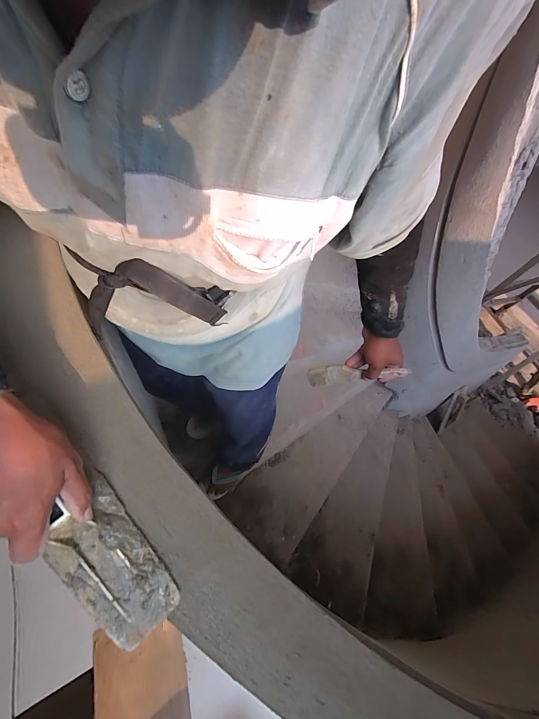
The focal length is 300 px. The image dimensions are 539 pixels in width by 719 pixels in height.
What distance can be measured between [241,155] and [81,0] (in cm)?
8.6

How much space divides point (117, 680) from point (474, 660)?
1.561m

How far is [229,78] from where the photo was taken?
151 millimetres

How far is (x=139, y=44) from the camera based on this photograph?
0.435 feet

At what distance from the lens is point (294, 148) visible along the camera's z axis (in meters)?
0.176

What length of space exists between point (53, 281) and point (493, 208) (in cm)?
101.3

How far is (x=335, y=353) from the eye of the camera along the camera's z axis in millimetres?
1428

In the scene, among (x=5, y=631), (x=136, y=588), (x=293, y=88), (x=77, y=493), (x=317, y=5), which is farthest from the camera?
(x=5, y=631)

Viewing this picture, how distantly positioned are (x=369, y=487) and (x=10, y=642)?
4.609 feet

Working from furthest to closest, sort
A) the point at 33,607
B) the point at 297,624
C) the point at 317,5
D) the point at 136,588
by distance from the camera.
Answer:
the point at 33,607, the point at 297,624, the point at 136,588, the point at 317,5

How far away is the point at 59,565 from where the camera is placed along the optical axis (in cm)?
30.1

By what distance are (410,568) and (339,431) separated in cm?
73.0

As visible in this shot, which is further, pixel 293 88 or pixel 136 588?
pixel 136 588

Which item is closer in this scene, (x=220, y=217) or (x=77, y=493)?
(x=220, y=217)

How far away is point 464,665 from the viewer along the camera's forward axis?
3.820 feet

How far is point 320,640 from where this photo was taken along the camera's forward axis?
1.169 feet

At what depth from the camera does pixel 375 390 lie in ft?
5.161

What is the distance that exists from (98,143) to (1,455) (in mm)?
237

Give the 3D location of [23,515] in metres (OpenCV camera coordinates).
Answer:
(-0.190, 0.121, 0.236)

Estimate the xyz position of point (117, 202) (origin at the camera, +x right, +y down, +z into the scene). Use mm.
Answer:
(-97, -100, 194)

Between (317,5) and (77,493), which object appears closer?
(317,5)

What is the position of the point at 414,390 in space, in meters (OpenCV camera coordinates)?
(0.751, 0.160, 1.579)

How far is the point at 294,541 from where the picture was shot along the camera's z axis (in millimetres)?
1192
